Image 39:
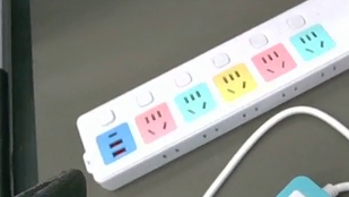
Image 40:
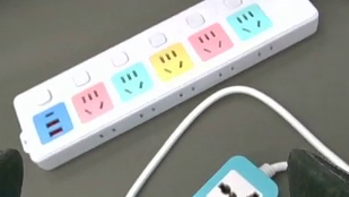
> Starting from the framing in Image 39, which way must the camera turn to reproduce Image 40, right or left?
Right.
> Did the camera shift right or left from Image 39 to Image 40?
Right.
